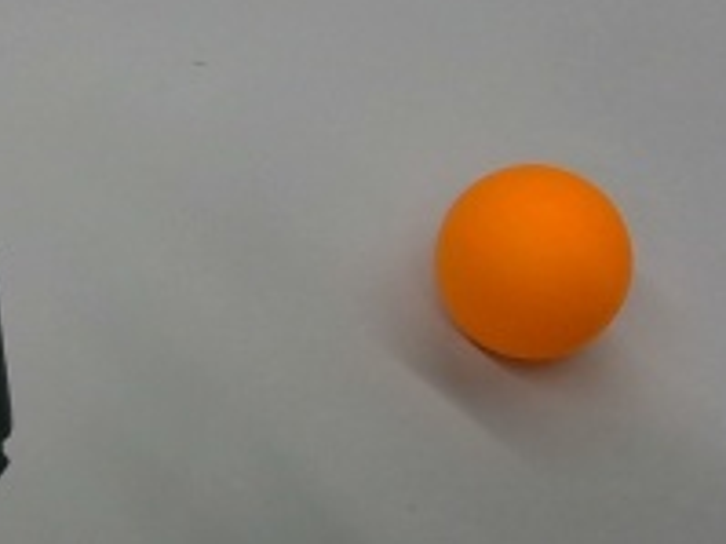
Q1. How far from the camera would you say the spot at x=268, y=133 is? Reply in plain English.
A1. The spot at x=268, y=133 is at a depth of 20.5 cm.

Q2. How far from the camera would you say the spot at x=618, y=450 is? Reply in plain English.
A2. The spot at x=618, y=450 is at a depth of 17.1 cm.

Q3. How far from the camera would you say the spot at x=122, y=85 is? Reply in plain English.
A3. The spot at x=122, y=85 is at a depth of 20.8 cm.

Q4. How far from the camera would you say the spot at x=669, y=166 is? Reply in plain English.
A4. The spot at x=669, y=166 is at a depth of 21.5 cm.

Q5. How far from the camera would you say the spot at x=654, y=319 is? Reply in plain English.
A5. The spot at x=654, y=319 is at a depth of 18.9 cm.

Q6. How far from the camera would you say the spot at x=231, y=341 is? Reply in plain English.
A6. The spot at x=231, y=341 is at a depth of 17.4 cm.

